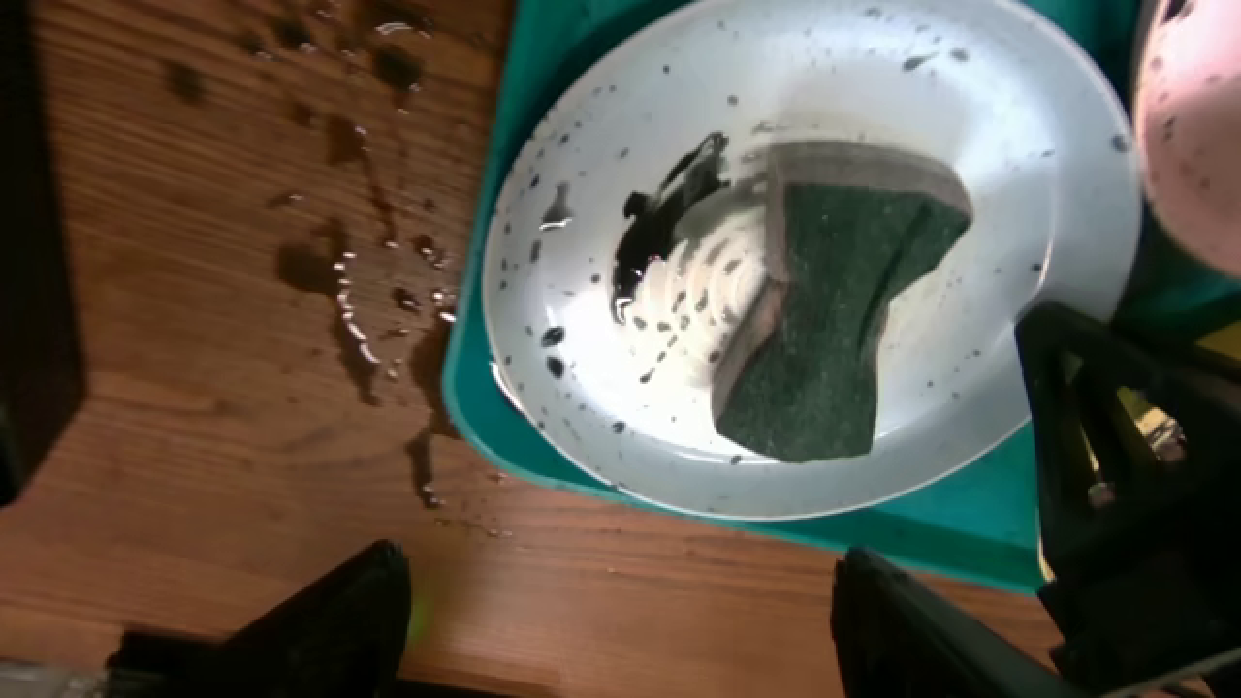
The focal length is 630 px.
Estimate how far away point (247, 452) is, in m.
0.261
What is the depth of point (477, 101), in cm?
17.4
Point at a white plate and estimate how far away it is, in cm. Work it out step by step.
Location: (772, 70)
Endpoints: (485, 259), (1131, 259)
Size in the image = 1131 - 485 = 646 px
Physical size ≈ 18.2 cm
Distance from the camera = focal length · physical size / size in the image = 630 · 18.2 / 646 = 17.7 cm
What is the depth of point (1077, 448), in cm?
18.5
